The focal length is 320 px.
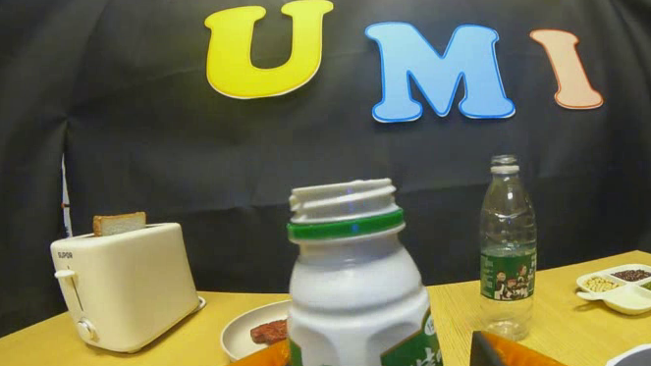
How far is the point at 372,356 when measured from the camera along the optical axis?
0.267 feet

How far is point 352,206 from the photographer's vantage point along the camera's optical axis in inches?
3.72

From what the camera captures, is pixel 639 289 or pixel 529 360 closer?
pixel 529 360

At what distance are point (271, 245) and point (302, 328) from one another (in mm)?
592

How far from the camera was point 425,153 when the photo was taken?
66.7 cm

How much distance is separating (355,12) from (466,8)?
297 millimetres

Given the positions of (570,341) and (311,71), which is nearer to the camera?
(570,341)

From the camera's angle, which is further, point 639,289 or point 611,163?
point 611,163

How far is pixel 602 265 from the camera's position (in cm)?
43.7

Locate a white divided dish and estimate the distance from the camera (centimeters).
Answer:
(634,287), 26.0 centimeters

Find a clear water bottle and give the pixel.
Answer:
[508,249]

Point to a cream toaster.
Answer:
(124, 286)

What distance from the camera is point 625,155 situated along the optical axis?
59.8 centimetres

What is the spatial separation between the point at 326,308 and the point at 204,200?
0.646 m

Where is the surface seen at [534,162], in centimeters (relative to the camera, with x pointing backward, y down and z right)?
(-64.2, -6.7, 48.4)

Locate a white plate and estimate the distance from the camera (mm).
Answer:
(247, 328), 319 mm

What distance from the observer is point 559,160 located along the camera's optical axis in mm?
632

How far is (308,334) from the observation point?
0.294 ft

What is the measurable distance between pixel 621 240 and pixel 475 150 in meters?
0.528

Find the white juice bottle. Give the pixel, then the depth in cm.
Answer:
[367, 347], 8.2 cm

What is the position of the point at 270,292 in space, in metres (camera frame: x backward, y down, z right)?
(-0.657, 0.267, -0.128)

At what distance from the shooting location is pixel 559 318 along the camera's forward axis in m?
0.279
